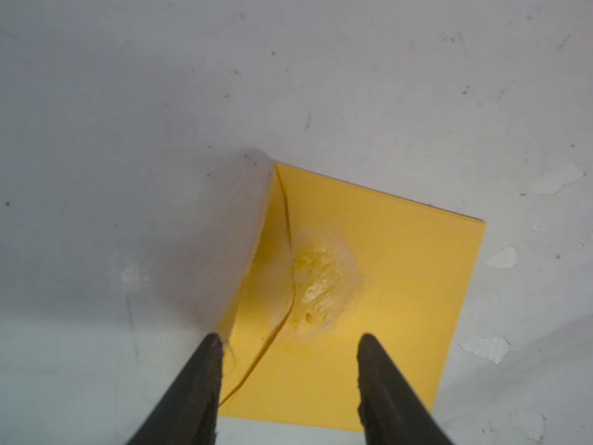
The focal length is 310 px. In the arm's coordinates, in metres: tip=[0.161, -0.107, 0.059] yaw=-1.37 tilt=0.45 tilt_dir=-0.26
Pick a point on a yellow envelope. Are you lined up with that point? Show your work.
Yellow envelope: pixel (384, 288)
Where the gripper would land: (274, 293)
Error right in the picture ≈ 0.054 m
Error up in the picture ≈ -0.003 m
Picture right, in the arm's axes = (cos(yaw), sin(yaw)) = (cos(-1.37), sin(-1.37)) = (0.199, -0.980)
Picture up, in the arm's axes = (-sin(yaw), cos(yaw)) = (0.980, 0.199)
Move = error right × picture right + error up × picture up = 0.054 × (0.199, -0.980) + (-0.003) × (0.980, 0.199) = (0.008, -0.054) m
New position = tip + move = (0.161, -0.107) + (0.008, -0.054) = (0.169, -0.161) m
Length of the move = √(0.008² + (-0.054)²) = 0.055 m
Lined up (within 0.02 m)? 0.055 ≥ 0.02, so no
